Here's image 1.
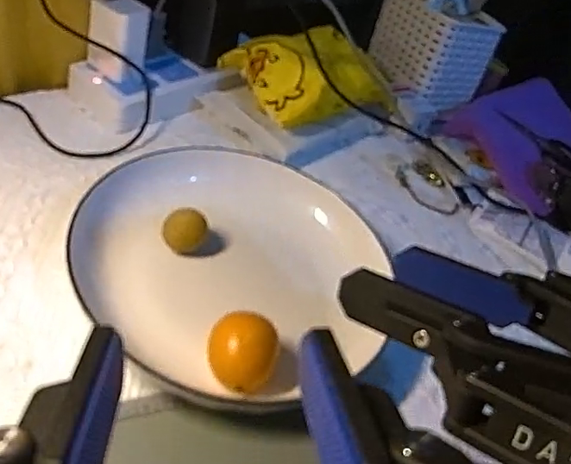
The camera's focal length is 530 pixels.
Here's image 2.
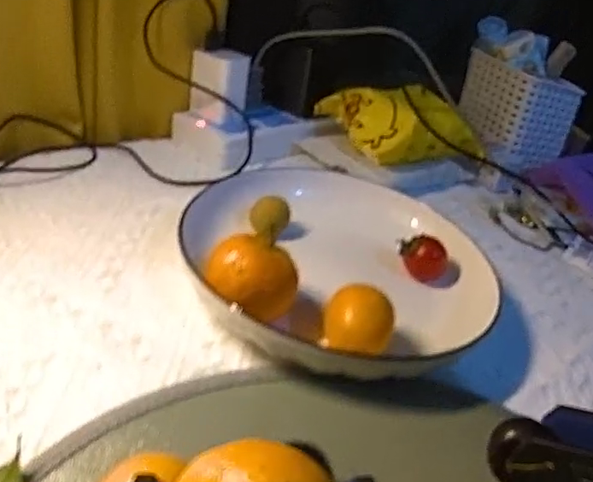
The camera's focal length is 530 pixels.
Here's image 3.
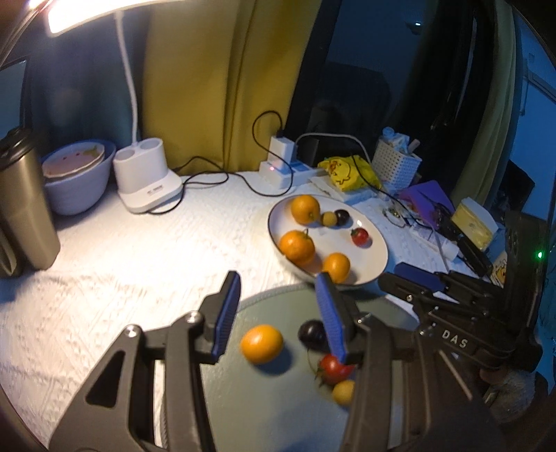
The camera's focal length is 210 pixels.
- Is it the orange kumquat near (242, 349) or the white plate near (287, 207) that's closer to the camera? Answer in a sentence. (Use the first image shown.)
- Looking at the orange kumquat near (242, 349) and the white plate near (287, 207), the camera sits closer to the orange kumquat.
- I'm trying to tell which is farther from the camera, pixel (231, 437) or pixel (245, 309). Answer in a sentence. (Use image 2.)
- Looking at pixel (231, 437) and pixel (245, 309), the one further back is pixel (245, 309).
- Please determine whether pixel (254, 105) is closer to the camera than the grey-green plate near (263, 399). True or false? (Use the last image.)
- False
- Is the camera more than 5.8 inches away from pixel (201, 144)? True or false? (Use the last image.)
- True
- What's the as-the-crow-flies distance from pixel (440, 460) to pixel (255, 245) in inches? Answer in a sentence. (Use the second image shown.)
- The Euclidean distance from pixel (440, 460) to pixel (255, 245) measures 4.9 inches.
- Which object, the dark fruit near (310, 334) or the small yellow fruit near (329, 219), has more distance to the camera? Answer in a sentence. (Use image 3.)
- Between the dark fruit near (310, 334) and the small yellow fruit near (329, 219), the greater distance from the camera belongs to the small yellow fruit.
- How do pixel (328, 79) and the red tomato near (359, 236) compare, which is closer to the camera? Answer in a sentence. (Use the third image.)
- Of pixel (328, 79) and the red tomato near (359, 236), the camera is closer to the red tomato near (359, 236).
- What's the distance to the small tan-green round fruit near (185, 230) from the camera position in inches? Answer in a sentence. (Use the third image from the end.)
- The distance between the lens and the small tan-green round fruit near (185, 230) is 11.3 inches.
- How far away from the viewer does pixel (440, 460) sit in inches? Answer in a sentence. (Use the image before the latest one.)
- In camera coordinates, pixel (440, 460) has a depth of 7.9 inches.
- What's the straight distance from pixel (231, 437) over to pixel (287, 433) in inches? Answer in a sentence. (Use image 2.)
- The distance of pixel (231, 437) from pixel (287, 433) is about 0.9 inches.
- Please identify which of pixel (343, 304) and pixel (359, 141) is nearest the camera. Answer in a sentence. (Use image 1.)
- Between pixel (343, 304) and pixel (359, 141), the one more in the foreground is pixel (343, 304).
